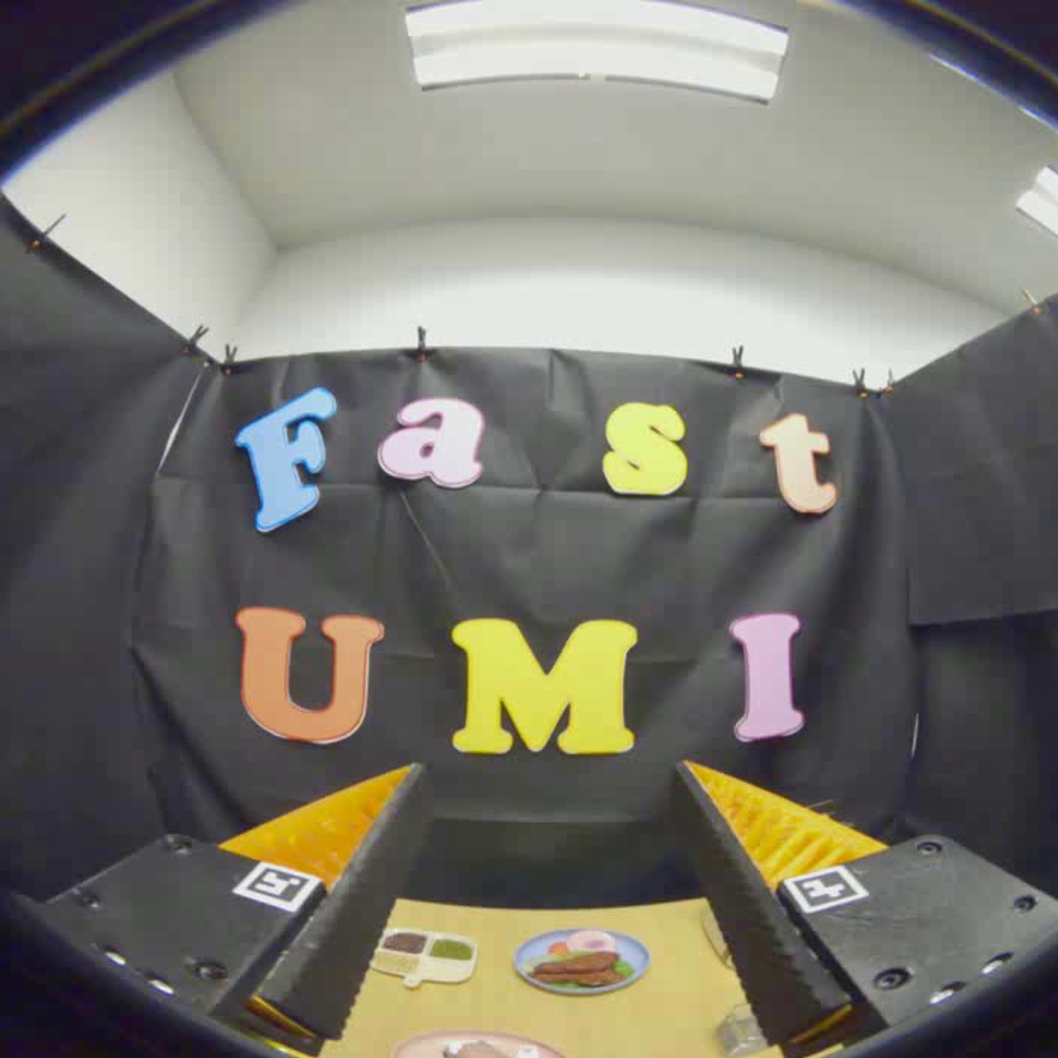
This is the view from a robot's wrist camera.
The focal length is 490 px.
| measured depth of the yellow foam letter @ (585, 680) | 90 cm. |
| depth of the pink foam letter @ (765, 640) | 94 cm. |
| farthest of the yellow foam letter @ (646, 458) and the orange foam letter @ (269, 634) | The yellow foam letter. |
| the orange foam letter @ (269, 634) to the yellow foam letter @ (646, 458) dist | 93 cm. |
